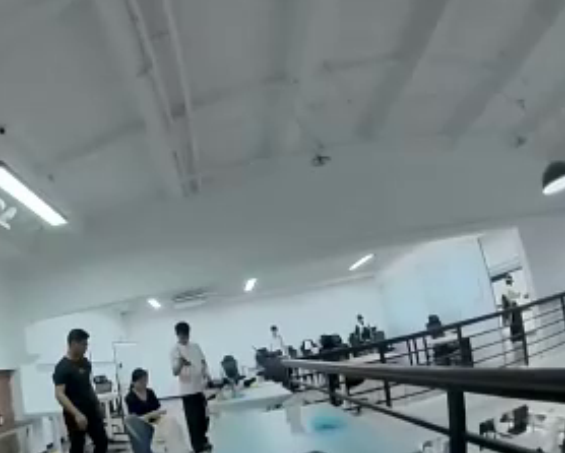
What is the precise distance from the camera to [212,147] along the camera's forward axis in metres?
3.62

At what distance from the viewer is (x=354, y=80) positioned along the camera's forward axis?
3.56 metres

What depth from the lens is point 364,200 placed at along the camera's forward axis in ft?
14.71

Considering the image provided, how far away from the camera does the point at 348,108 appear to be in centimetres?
393.4

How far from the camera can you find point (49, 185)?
8.929 feet

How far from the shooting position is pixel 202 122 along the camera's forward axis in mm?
3213

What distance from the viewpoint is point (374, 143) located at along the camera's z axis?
4.76 m

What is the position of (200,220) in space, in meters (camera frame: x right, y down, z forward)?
(-1.014, -0.101, 3.950)

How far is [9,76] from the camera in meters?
1.65

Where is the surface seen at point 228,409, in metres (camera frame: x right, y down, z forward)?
(-0.356, 1.574, 2.412)

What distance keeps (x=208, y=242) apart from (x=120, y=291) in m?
1.29

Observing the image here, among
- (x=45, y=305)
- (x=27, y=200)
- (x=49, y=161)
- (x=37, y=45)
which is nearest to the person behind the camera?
(x=37, y=45)

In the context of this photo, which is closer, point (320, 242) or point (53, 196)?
point (53, 196)

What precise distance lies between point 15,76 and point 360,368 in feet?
9.92

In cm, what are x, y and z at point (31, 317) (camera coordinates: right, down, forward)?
(-327.3, 111.3, 304.3)

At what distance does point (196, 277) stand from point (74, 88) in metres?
2.48

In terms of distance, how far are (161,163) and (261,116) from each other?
1.18 meters

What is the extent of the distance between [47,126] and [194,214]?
2102 millimetres

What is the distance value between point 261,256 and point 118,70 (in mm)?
2614

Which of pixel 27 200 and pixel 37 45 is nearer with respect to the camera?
pixel 37 45

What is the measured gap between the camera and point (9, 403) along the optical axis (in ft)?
7.70

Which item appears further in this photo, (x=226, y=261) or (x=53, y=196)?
(x=226, y=261)

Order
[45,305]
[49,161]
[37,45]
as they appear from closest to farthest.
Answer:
[37,45]
[49,161]
[45,305]
